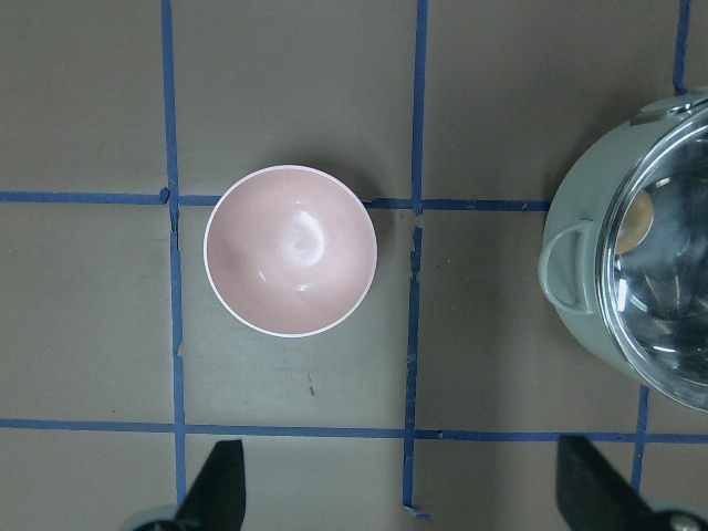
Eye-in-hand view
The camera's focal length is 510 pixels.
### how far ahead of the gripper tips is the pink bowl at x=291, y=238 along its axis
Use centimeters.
35 cm in the pointing direction.

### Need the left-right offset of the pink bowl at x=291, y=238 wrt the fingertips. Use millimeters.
Just about 79 mm left.

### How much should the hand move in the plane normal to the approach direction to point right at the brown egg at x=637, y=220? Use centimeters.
It's 22 cm right and 7 cm up in the gripper's frame.

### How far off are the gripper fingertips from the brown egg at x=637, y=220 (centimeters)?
36 cm, roughly.

